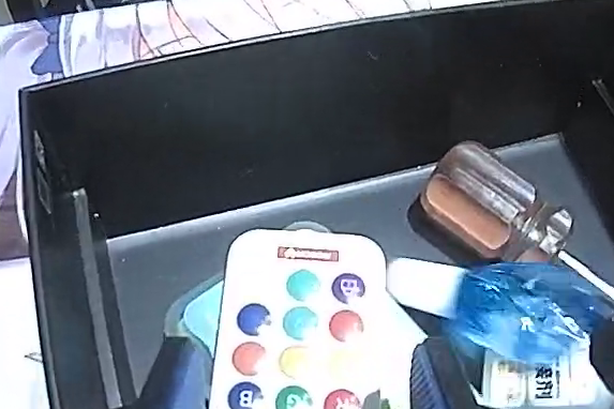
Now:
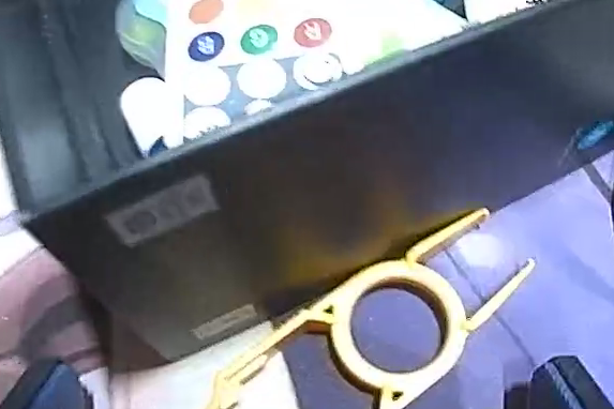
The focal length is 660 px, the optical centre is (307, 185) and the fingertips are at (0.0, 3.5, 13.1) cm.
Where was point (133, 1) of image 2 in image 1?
[182, 311]
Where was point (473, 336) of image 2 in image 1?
out of view
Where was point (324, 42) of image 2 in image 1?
out of view
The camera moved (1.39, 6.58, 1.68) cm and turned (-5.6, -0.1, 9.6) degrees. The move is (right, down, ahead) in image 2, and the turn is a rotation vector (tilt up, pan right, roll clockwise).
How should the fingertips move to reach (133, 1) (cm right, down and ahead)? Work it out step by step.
Match in image 1: (182, 311)
Lens distortion: large, but it mostly cancels out here
Without the rotation = (182, 311) rotated by (5.6, 0.1, -9.6) degrees = (202, 264)
Disparity in y = 264 − 1 = 263 px
Pixels from centre = 264 − 185 = 79 px
Depth = (focal length × move down − pixels from centre × move ahead) ÷ disparity = (660 × 6.58 − 79 × 1.68) ÷ 263 = (4342.8 − 132.72) ÷ 263 = 4210.08 ÷ 263 = 16.0 cm
Right of the camera ≈ -4.5 cm
Down from the camera ≈ -4.7 cm
Offset = (right, down, depth) − fingertips = (-4.5, -4.7, 16.0) − (0.0, 3.5, 13.1) = (-4.5, -8.2, 2.9) cm
Is that point where the fingertips would close? no
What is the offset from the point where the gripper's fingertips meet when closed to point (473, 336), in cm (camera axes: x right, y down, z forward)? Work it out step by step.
Match in image 1: out of view, so can't triangulate
Depth by eye ≈ 13.3 cm
Right of the camera ≈ 3.5 cm
Down from the camera ≈ 3.2 cm
Offset = (right, down, depth) − fingertips = (3.5, 3.2, 13.3) − (0.0, 3.5, 13.1) = (3.5, -0.3, 0.2) cm
Is that point where the fingertips would close? maybe
